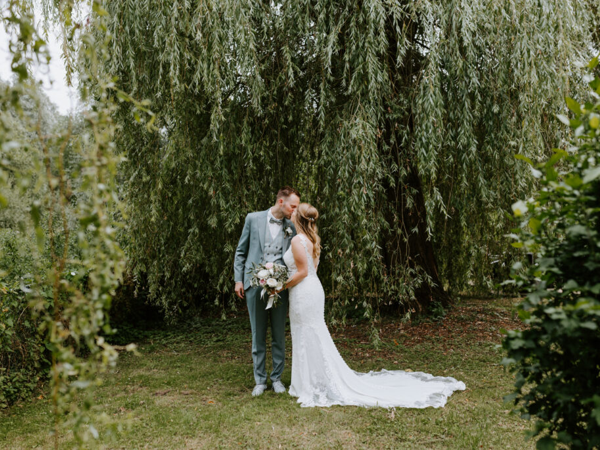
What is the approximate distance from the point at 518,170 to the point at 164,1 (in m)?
3.82

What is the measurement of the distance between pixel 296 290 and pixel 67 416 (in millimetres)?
2114

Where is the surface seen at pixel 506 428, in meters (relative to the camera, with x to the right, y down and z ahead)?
(1.48, 1.46, 3.42)

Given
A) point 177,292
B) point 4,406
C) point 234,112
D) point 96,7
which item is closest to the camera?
point 96,7

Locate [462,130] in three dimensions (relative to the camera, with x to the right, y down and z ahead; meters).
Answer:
(1.49, -0.87, 4.40)

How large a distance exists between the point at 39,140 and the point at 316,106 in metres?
3.73

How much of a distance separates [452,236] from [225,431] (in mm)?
4553

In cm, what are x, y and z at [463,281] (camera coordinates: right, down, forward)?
(225, 77, 659)

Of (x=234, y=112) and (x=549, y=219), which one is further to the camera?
(x=234, y=112)

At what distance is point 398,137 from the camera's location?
16.8 ft

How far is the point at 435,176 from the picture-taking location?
14.1 ft

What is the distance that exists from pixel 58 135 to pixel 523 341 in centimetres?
179

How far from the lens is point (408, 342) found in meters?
6.34

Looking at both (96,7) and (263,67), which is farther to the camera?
(263,67)

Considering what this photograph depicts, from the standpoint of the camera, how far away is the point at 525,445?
3137 mm

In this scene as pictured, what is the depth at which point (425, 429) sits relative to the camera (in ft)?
11.3

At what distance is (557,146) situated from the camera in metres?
4.82

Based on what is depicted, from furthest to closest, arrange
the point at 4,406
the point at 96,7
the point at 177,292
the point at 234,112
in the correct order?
the point at 177,292 → the point at 234,112 → the point at 4,406 → the point at 96,7

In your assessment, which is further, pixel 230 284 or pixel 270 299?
pixel 230 284

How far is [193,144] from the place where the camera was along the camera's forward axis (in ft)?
17.1

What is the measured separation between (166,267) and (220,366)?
139cm

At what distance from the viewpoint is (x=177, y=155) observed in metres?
5.28

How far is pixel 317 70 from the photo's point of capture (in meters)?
4.88
